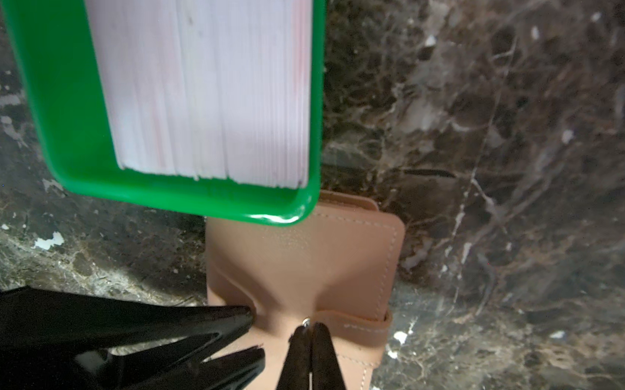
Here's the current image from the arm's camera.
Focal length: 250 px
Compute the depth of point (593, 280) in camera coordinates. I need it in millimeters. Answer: 88
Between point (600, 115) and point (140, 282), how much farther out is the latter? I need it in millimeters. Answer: 74
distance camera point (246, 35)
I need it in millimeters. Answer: 50
